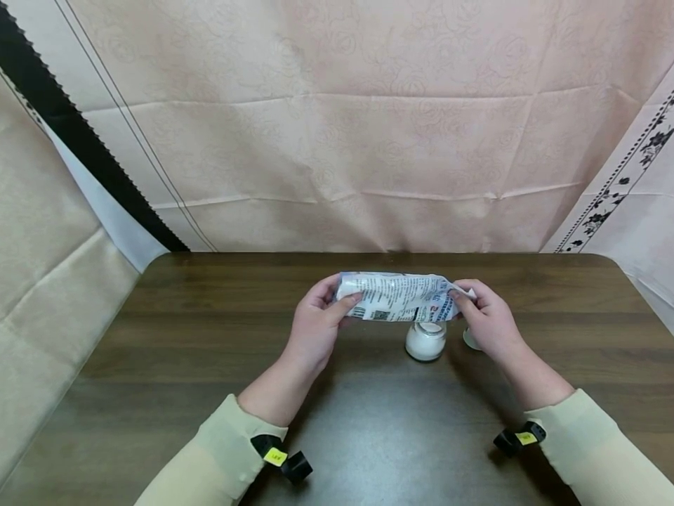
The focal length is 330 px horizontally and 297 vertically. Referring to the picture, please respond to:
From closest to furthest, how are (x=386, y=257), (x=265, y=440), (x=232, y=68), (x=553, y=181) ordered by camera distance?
(x=265, y=440) → (x=232, y=68) → (x=553, y=181) → (x=386, y=257)

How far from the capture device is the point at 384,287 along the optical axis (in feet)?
1.40

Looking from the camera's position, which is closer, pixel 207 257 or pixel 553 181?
pixel 553 181

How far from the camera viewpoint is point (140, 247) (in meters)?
0.70

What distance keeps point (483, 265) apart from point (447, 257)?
0.251 ft

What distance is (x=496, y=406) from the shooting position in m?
0.48

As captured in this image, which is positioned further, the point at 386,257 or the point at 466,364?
the point at 386,257

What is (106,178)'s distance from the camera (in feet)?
1.91

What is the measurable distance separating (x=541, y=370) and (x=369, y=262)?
40.8 cm

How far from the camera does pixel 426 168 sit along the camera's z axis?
0.56 meters

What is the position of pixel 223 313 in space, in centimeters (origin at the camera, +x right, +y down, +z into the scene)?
(-21.0, 12.4, 63.5)

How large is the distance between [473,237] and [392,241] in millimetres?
170

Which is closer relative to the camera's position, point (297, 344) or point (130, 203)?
point (297, 344)

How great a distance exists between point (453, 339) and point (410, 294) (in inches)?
7.86

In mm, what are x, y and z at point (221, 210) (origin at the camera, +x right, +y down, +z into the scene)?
(-220, -90, 655)

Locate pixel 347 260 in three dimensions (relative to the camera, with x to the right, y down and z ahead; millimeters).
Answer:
(24, 19, 741)

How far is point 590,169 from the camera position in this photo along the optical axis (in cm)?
59.8

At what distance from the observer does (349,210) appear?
2.113 feet

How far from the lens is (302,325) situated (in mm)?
415

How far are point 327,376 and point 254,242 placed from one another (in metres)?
0.35

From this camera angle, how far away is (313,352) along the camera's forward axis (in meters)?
0.40

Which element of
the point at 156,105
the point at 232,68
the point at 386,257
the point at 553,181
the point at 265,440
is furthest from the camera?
the point at 386,257

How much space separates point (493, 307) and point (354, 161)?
1.138 ft
